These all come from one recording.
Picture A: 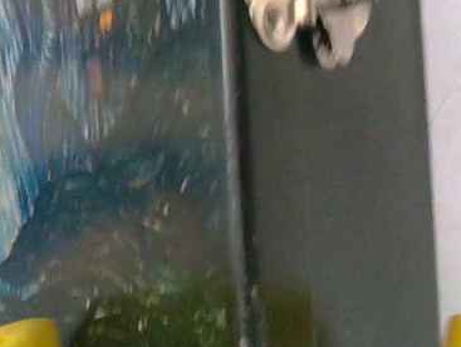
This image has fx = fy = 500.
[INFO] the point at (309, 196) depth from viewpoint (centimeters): 7.7
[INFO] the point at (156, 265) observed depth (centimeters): 7.5
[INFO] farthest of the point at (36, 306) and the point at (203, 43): point at (36, 306)
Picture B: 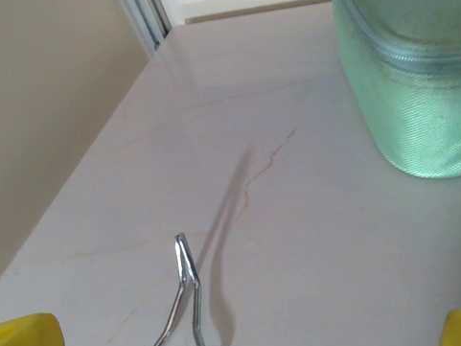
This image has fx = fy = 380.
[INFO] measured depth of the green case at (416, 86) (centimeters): 19.2
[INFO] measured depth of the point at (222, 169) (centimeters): 30.0
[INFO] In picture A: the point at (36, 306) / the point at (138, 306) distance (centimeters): 2.9
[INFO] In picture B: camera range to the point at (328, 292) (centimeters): 20.5
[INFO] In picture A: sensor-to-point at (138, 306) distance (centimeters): 7.8
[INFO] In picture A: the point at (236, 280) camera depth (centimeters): 6.6
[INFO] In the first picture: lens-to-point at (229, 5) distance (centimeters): 6.5
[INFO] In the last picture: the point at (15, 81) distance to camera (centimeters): 37.2
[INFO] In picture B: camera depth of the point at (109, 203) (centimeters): 31.5
